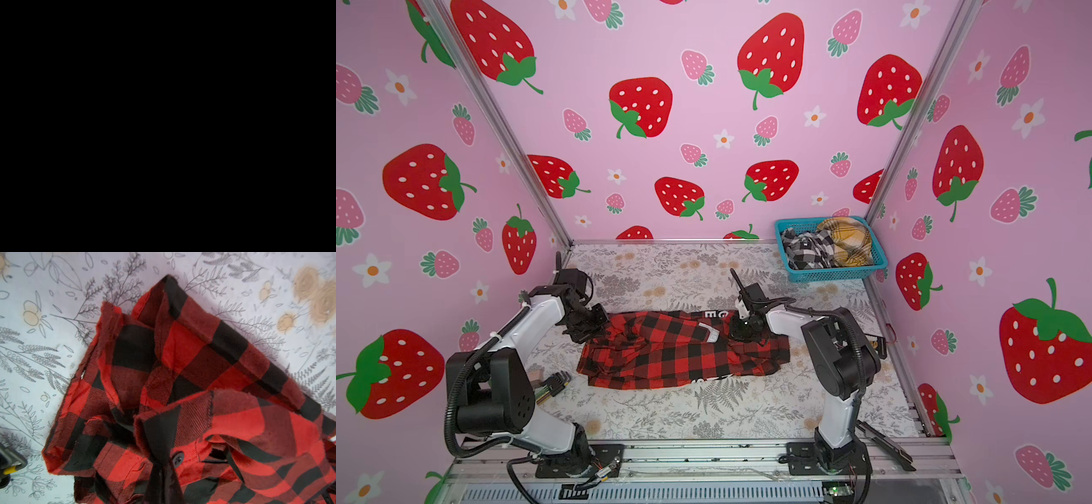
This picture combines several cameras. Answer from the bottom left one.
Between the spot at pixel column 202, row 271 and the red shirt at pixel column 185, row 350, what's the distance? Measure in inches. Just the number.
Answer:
2.7
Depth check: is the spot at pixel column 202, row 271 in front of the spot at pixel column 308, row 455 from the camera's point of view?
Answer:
Yep
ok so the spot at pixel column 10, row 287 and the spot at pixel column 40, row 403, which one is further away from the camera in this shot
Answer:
spot at pixel column 40, row 403
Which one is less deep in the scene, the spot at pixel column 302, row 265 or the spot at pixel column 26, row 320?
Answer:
spot at pixel column 26, row 320
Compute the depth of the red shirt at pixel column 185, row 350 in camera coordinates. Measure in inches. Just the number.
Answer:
5.5
